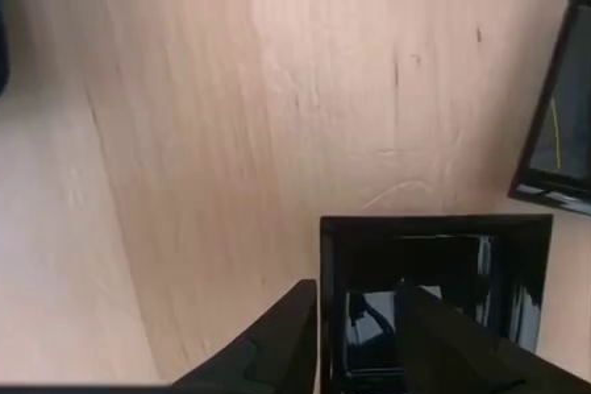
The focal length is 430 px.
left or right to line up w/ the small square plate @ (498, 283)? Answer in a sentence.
To line up with the small square plate @ (498, 283), the gripper must shift right.

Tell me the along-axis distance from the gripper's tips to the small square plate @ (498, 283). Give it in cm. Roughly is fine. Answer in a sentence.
Along where the gripper points, the separation between its tips and the small square plate @ (498, 283) is 2 cm.

